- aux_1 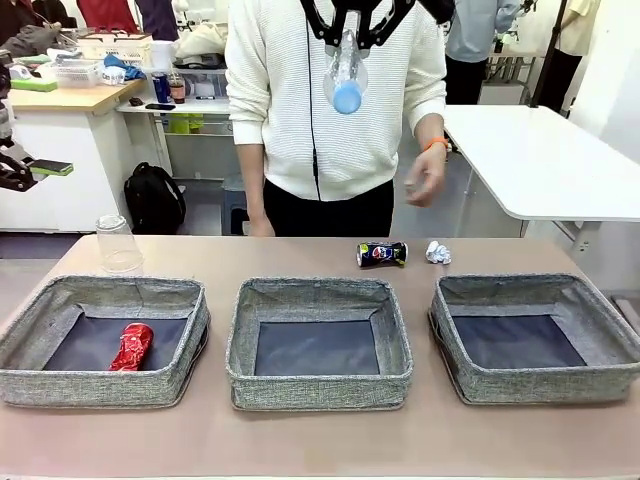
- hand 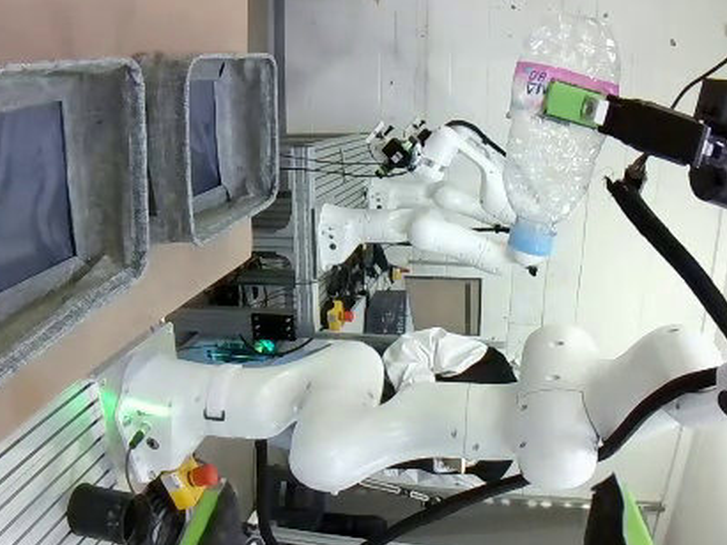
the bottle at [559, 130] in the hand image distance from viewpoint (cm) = 40.0
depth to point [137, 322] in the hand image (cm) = 74.5
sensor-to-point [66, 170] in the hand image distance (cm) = 58.4
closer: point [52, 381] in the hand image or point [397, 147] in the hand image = point [52, 381] in the hand image
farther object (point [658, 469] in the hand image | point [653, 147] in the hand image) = point [658, 469] in the hand image
